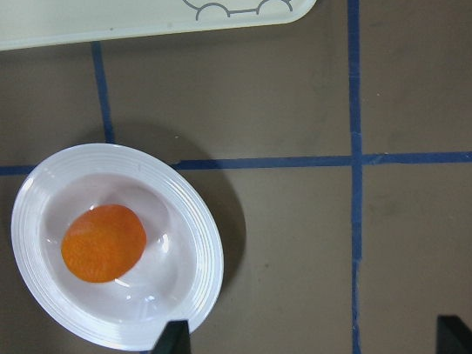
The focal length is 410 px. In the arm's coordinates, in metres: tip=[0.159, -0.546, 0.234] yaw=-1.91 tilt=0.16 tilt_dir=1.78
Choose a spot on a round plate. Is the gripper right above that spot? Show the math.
Round plate: at (123, 314)
Where the gripper would land: (326, 190)
Offset right in the picture ≈ -0.220 m
Offset up in the picture ≈ -0.137 m
Picture right, in the arm's axes = (cos(yaw), sin(yaw)) = (cos(-1.91), sin(-1.91)) = (-0.333, -0.943)
Picture up, in the arm's axes = (-sin(yaw), cos(yaw)) = (0.943, -0.333)
Move = offset right × picture right + offset up × picture up = -0.220 × (-0.333, -0.943) + (-0.137) × (0.943, -0.333) = (-0.056, 0.253) m
New position = tip + move = (0.159, -0.546) + (-0.056, 0.253) = (0.103, -0.293) m
Distance to move = √((-0.056)² + 0.253²) = 0.259 m
Lined up (within 0.02 m)? 0.259 ≥ 0.02, so no
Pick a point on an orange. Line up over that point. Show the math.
Orange: at (103, 243)
Where the gripper would land: (326, 190)
Offset right in the picture ≈ -0.199 m
Offset up in the picture ≈ -0.035 m
Picture right, in the arm's axes = (cos(yaw), sin(yaw)) = (cos(-1.91), sin(-1.91)) = (-0.333, -0.943)
Picture up, in the arm's axes = (-sin(yaw), cos(yaw)) = (0.943, -0.333)
Move = offset right × picture right + offset up × picture up = -0.199 × (-0.333, -0.943) + (-0.035) × (0.943, -0.333) = (0.033, 0.199) m
New position = tip + move = (0.159, -0.546) + (0.033, 0.199) = (0.192, -0.347) m
Distance to move = √(0.033² + 0.199²) = 0.202 m
Lined up to begin with (within 0.02 m)? 0.202 ≥ 0.02, so no
